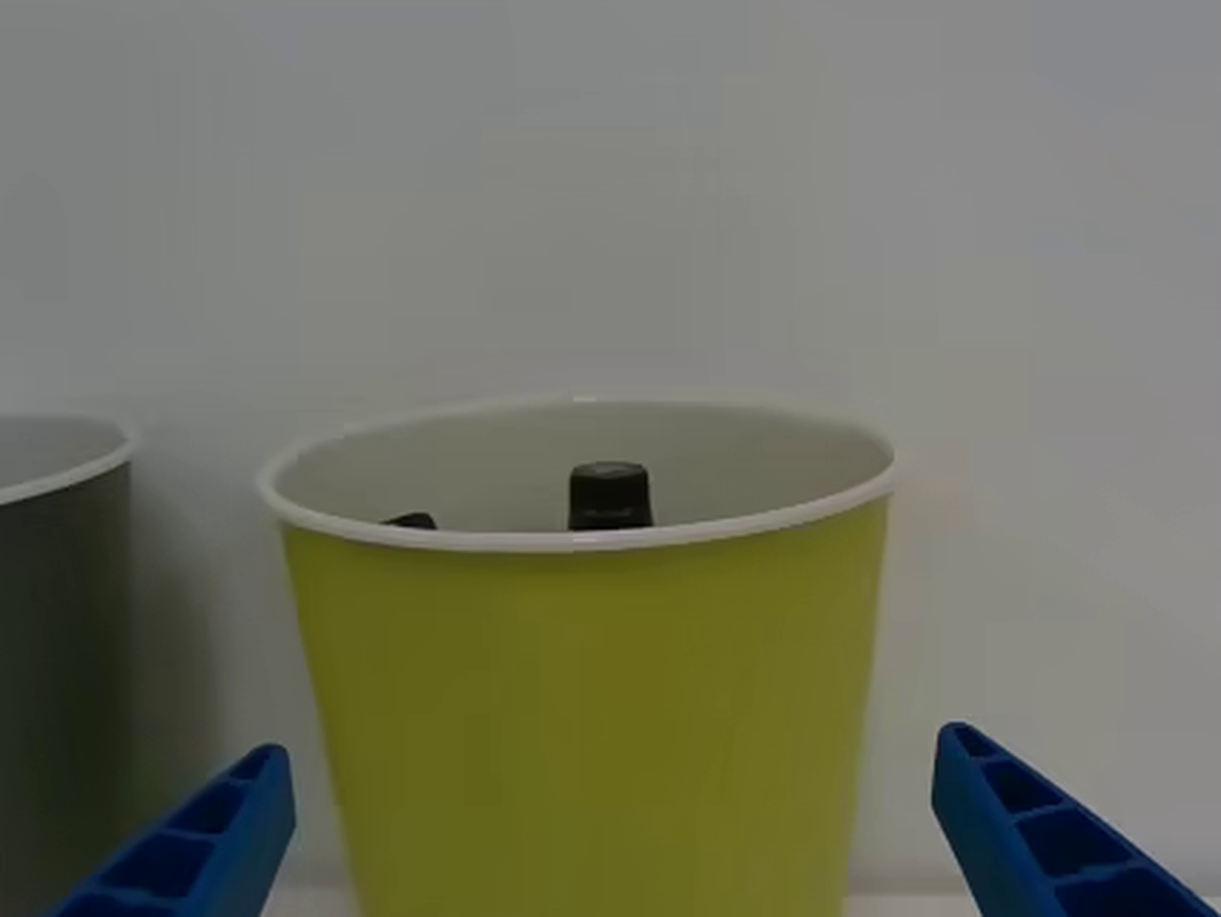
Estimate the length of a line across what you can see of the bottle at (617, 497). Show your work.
Physical size ≈ 2.8 cm
Edges: (571, 497), (649, 497)
Size in pixels = 649 − 571 = 78 px
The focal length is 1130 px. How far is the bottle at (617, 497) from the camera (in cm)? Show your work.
Distance from the camera = focal length × physical size ÷ size in pixels = 1130 × 2.8 ÷ 78 = 40.6 cm
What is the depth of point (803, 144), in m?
0.438
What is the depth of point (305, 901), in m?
0.516
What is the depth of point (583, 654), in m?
0.283
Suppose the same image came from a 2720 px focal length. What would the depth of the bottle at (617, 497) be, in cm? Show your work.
Distance from the camera = focal length × physical size ÷ size in pixels = 2720 × 2.8 ÷ 78 = 97.6 cm
